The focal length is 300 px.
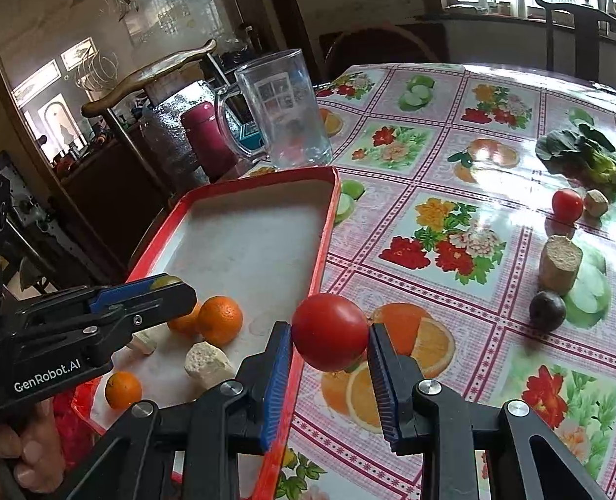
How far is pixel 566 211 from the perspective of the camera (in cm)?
18.7

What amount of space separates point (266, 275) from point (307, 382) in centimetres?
10.6

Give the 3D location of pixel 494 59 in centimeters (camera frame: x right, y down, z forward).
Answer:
(87.4, -92.7, 103.1)

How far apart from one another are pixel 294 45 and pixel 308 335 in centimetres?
188.3

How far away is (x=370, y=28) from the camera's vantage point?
1.334m

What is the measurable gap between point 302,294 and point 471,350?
0.434 feet

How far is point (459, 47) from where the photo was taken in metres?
1.128

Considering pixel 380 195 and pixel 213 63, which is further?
pixel 213 63

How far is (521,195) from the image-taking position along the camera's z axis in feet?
0.772

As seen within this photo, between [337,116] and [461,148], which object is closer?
[461,148]

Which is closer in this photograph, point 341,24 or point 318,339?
point 318,339

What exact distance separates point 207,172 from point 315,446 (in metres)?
0.493

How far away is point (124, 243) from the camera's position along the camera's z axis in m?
1.105

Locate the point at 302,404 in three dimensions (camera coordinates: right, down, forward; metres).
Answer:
(-0.005, 0.099, 0.176)

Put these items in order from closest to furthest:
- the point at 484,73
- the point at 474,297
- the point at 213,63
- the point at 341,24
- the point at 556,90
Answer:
the point at 474,297 → the point at 556,90 → the point at 484,73 → the point at 213,63 → the point at 341,24

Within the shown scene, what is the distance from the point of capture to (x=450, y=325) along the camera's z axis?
181 mm

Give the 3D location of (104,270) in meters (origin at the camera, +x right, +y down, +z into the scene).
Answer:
(-0.879, 0.087, 1.088)

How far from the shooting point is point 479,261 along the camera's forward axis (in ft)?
0.678

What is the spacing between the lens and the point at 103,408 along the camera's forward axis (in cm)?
20.4

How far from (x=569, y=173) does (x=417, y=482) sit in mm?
325

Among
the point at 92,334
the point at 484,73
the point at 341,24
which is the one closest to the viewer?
the point at 92,334

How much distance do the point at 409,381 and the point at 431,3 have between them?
171.3 cm

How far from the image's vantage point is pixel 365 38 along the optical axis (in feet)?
4.584
